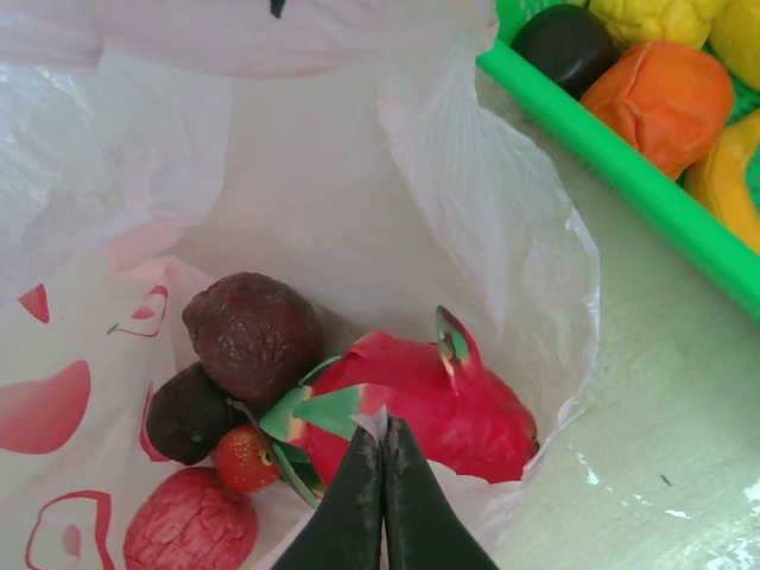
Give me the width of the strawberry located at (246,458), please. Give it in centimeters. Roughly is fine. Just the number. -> 3
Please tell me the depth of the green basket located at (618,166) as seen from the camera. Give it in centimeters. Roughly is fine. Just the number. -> 20
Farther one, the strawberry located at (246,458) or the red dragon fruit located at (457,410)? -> strawberry
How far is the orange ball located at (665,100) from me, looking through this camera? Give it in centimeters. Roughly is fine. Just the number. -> 22
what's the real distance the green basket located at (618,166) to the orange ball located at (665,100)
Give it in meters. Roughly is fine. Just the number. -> 0.06
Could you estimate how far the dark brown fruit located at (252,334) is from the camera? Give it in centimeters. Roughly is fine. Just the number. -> 25
